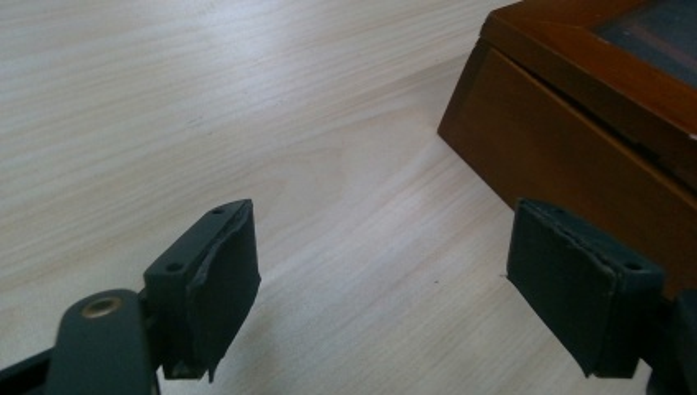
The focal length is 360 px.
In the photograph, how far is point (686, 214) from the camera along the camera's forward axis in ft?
0.32

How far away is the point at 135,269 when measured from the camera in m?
0.13

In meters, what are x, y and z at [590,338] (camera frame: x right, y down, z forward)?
(0.046, 0.027, 0.067)

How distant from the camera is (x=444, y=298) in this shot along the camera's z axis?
5.19 inches

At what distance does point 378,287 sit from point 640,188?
0.288ft

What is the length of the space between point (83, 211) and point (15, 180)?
3.2 cm

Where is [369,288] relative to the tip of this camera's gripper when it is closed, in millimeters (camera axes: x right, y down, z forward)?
(-2, 26, 18)

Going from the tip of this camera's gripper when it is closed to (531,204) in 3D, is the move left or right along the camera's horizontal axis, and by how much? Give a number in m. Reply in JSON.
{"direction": "right", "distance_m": 0.036}

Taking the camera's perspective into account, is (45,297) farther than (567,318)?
Yes

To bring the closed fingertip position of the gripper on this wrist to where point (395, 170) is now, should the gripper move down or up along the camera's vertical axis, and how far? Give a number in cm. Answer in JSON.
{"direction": "up", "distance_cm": 2.0}

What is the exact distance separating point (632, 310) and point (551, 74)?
0.09m

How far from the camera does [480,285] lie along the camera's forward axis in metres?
0.14

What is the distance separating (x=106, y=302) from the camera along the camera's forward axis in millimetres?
63

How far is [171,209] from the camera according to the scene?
0.14 m

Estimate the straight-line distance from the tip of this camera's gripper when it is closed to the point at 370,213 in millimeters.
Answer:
34

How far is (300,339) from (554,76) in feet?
0.40

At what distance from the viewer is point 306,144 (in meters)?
0.16

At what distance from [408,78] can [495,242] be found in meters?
0.10

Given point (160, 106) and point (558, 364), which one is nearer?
point (558, 364)

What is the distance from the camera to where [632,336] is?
2.48 inches

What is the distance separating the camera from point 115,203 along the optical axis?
13.9 cm

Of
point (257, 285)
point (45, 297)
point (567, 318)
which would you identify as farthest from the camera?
point (45, 297)

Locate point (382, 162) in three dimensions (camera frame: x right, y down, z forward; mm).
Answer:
(15, -16, 163)

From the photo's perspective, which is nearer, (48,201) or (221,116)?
(48,201)

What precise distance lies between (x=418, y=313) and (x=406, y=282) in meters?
0.01

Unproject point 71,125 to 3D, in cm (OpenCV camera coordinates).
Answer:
(-12.3, -3.2, 15.6)

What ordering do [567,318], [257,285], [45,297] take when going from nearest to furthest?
[567,318], [257,285], [45,297]
